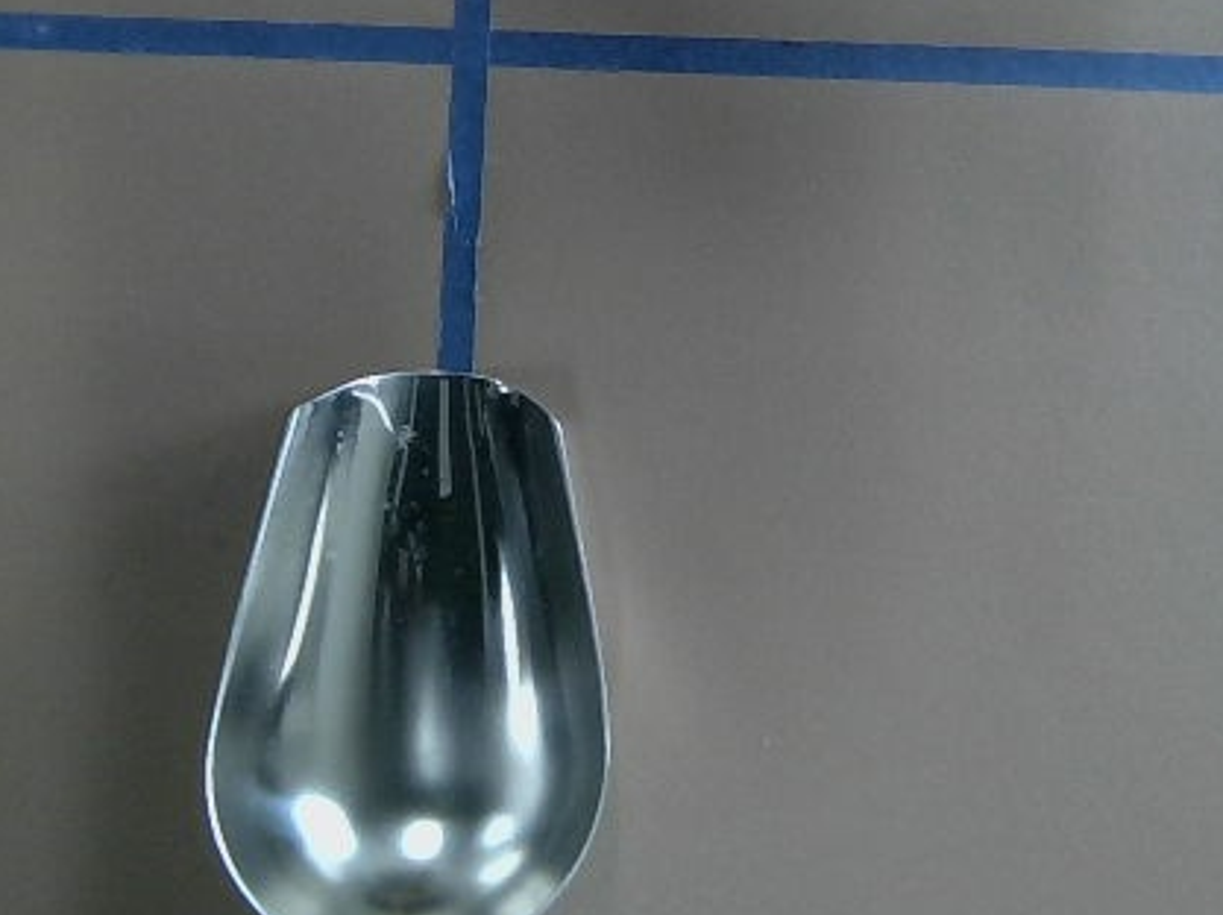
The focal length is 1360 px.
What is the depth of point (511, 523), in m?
0.355
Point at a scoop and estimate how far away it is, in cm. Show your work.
Position in the image: (412, 722)
Edges: (214, 713), (602, 790)
Size in the image = √((602 − 214)² + (790 − 713)²) = 396 px
Real size ≈ 9.8 cm
Distance from the camera = focal length × real size ÷ size in the image = 1360 × 9.8 ÷ 396 = 33.7 cm
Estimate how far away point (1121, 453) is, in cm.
37.1
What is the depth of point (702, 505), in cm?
37.3
